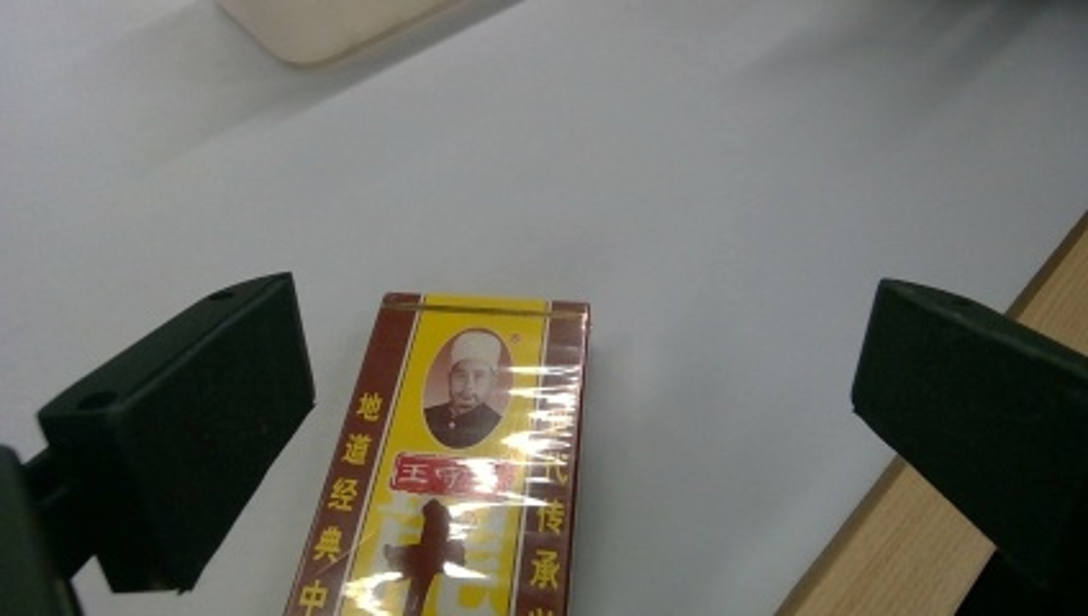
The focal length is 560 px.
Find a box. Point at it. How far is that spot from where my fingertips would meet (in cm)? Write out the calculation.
Where the fingertips would meet: at (593, 318), depth: about 11.2 cm
Box: at (442, 527), depth: about 12.1 cm
Ahead = object depth - fingertip depth = 12.1 - 11.2 = 0.9 cm
Right of the fingertips: about -3.2 cm
Down from the fingertips: about 4.6 cm
Distance = sqrt(ahead^2 + right^2 + down^2) = sqrt(0.9^2 + (-3.2)^2 + 4.6^2) = 5.7 cm
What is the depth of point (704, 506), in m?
0.143
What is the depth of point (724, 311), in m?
0.176
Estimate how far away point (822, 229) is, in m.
0.192
